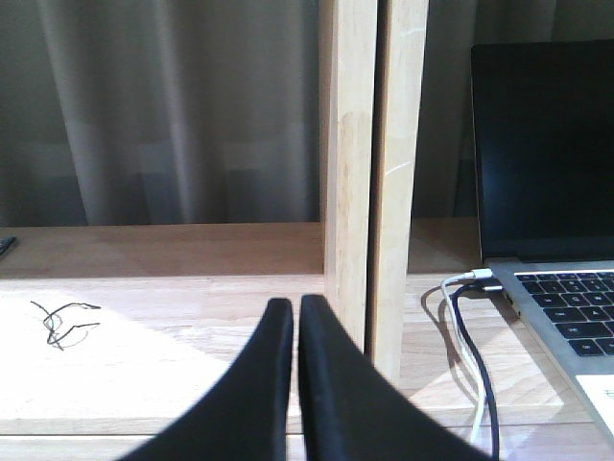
Can you tell if the surface at column 222, row 283 is closer to the camera than the surface at column 219, row 84? Answer in JSON. Answer: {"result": true}
What distance separates the vertical shelf post at column 396, row 173 from the surface at column 429, row 91 (meters)? Answer in JSON. Answer: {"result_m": 0.384}
Depth reading at the surface at column 338, row 109 (meters)? Answer in JSON. Answer: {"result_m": 0.238}
